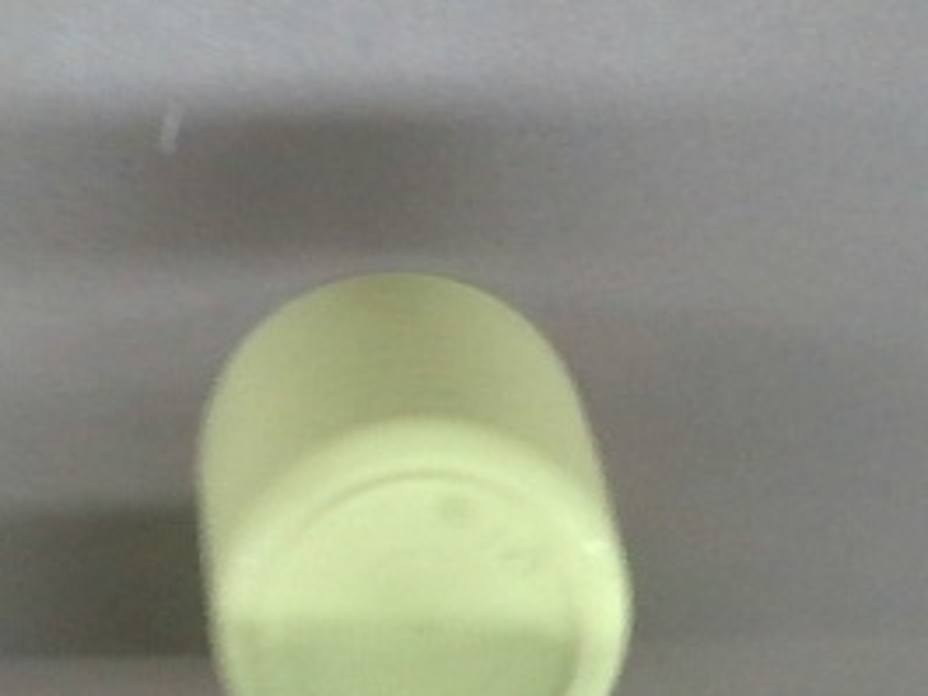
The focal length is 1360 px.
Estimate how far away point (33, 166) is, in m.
0.258
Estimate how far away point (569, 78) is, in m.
0.258
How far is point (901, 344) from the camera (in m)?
0.266
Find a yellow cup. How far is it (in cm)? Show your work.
Position in the image: (411, 578)
Opposite edges: (204, 597), (607, 490)
Size in the image = sqrt((607 - 204)**2 + (597 - 490)**2) = 417 px
Real size ~ 5.8 cm
Depth = focal length * real size / size in the image = 1360 * 5.8 / 417 = 18.9 cm
